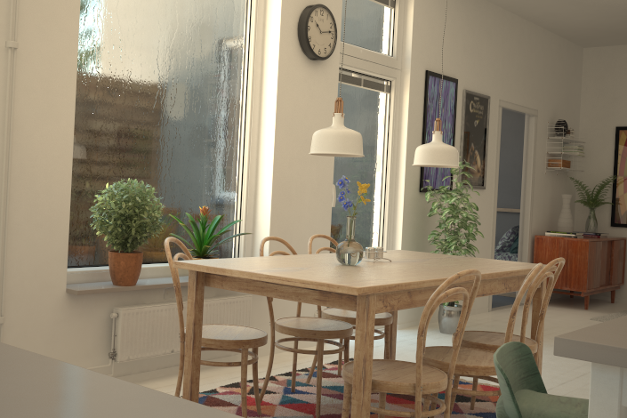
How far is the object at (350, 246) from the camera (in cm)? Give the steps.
Edges: (346, 176), (346, 265)
Real size ≈ 38.3 cm
Apparent size = 265 − 176 = 89 px
Focal length ≈ 790 px
Distance from the camera = focal length × real size ÷ apparent size = 790 × 38.3 ÷ 89 = 340.0 cm
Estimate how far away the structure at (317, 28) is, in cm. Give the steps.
Edges: (317, 4), (317, 60)
Real size ≈ 37.4 cm
Apparent size = 60 − 4 = 56 px
Distance from the camera = focal length × real size ÷ apparent size = 790 × 37.4 ÷ 56 = 527.6 cm
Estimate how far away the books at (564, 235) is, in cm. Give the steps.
Edges: (545, 234), (583, 236)
Real size ≈ 40.0 cm
Apparent size = √((583 − 545)² + (236 − 234)²) = 38 px
Distance from the camera = focal length × real size ÷ apparent size = 790 × 40.0 ÷ 38 = 831.6 cm
